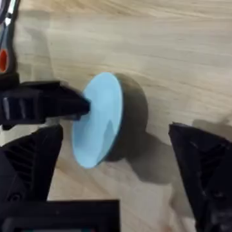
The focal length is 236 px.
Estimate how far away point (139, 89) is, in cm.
28.0
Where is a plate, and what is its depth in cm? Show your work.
Pixel: (98, 119)
Opposite edges: (82, 167), (113, 74)
Size in pixels = sqrt((113 - 82)^2 + (167 - 74)^2) = 98 px
Actual size: about 11.4 cm
Depth = focal length * actual size / size in pixels = 236 * 11.4 / 98 = 27.5 cm
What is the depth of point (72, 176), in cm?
33.1
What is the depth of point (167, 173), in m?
0.254
